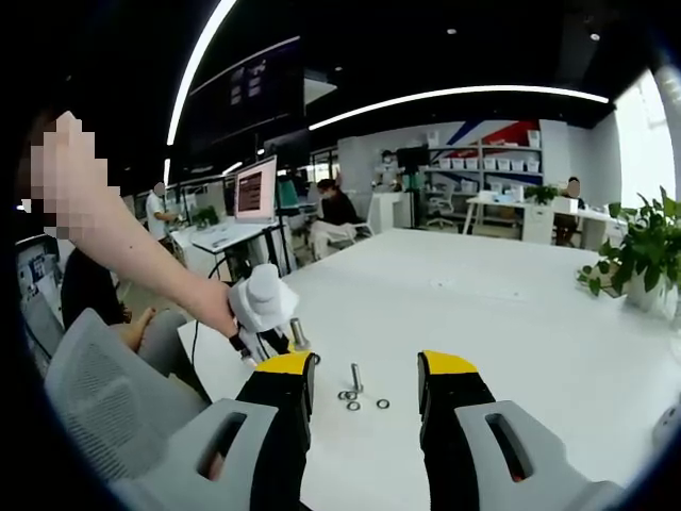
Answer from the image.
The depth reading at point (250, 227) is 79 centimetres.
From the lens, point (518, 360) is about 29 centimetres away.
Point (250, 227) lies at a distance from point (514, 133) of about 578 centimetres.
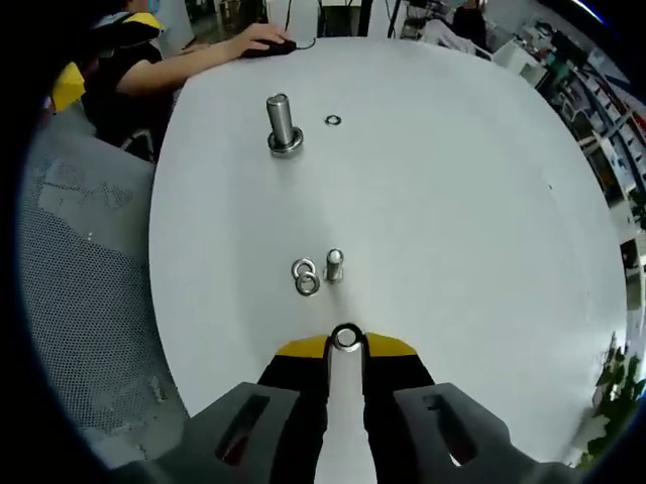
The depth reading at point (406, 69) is 28 centimetres.
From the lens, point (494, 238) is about 19 centimetres away.
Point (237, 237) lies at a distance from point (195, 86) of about 37 centimetres.
